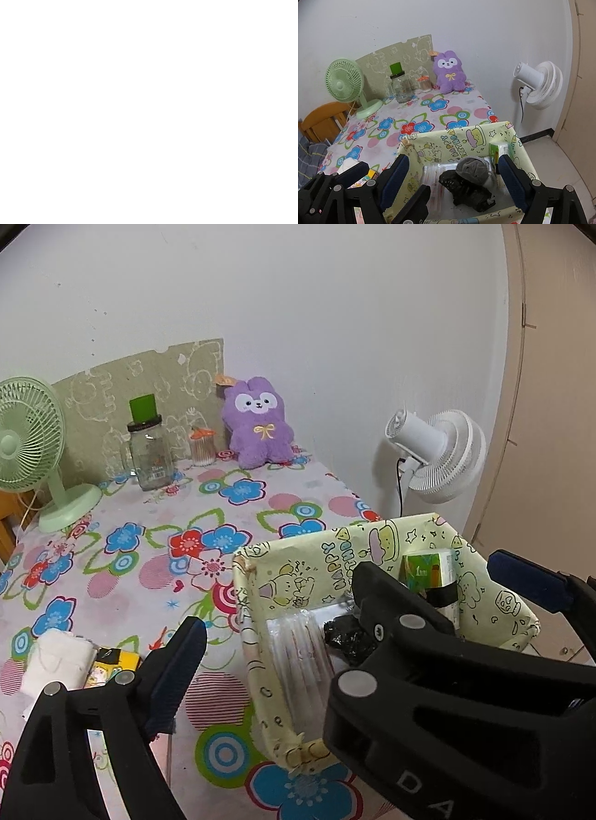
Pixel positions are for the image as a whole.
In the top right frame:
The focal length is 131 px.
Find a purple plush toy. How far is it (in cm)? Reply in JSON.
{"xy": [449, 72], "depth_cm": 55.7}
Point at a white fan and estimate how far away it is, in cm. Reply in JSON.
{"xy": [541, 86], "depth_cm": 54.8}
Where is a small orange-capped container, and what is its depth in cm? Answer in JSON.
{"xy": [426, 84], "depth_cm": 61.9}
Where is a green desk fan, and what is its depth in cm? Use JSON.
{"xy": [346, 84], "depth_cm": 40.1}
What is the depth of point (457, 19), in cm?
51.5
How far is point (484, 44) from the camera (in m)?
0.609
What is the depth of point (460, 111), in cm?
45.1
